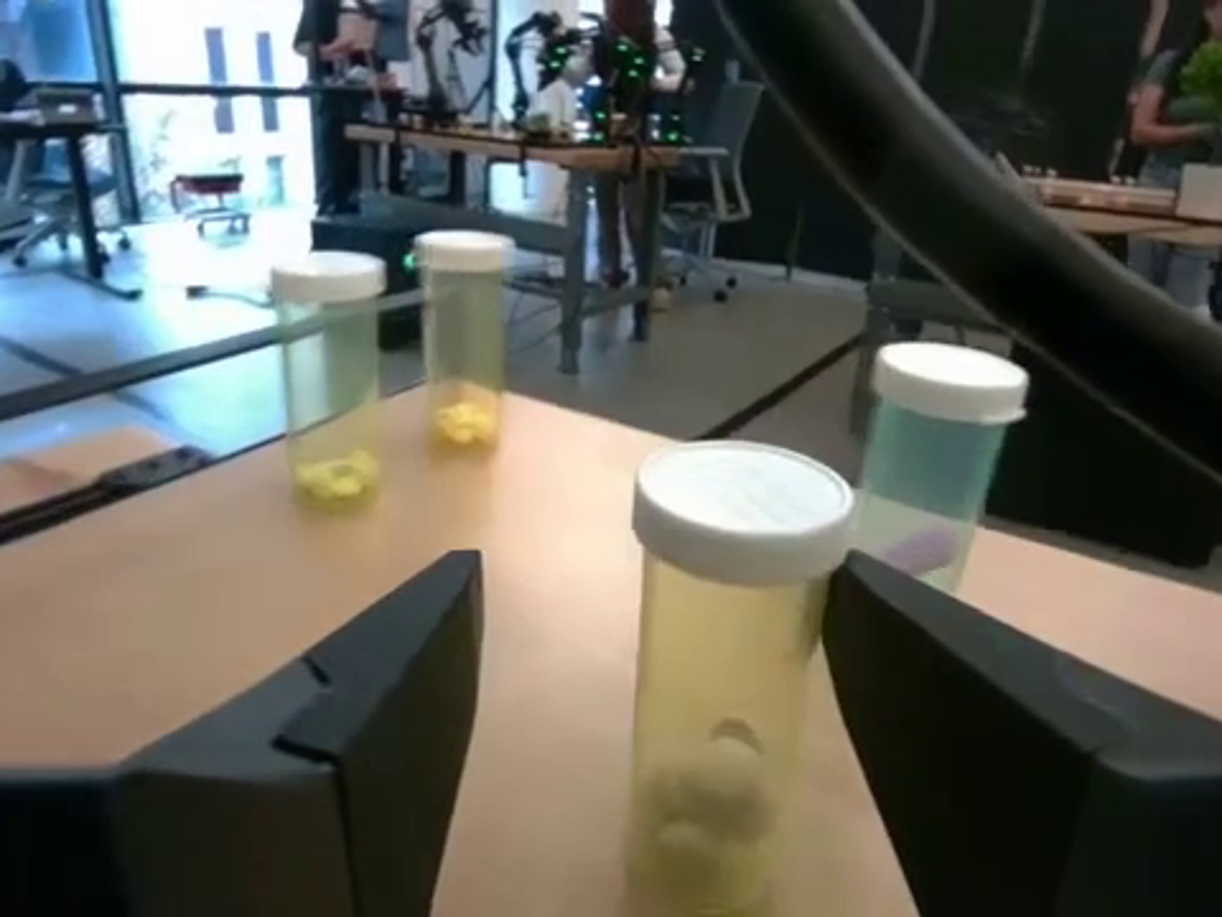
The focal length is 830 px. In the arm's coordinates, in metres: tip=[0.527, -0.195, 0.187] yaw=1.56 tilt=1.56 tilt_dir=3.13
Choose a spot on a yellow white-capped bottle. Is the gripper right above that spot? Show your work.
Yellow white-capped bottle: at (731, 668)
Spot straight below the gripper: (673, 592)
Error right in the image ≈ 0.007 m
Error up in the image ≈ -0.008 m
Image right, in the arm's axes = (cos(yaw), sin(yaw)) = (cos(1.56), sin(1.56)) = (0.011, 1.000)
Image up, in the arm's axes = (-sin(yaw), cos(yaw)) = (-1.000, 0.011)
Move = error right × image right + error up × image up = 0.007 × (0.011, 1.000) + (-0.008) × (-1.000, 0.011) = (0.008, 0.007) m
Goal = tip + move = (0.527, -0.195) + (0.008, 0.007) = (0.535, -0.188) m
Length of the move = √(0.008² + 0.007²) = 0.011 m
Lined up (within 0.02 m)? 0.011 < 0.02, so yes
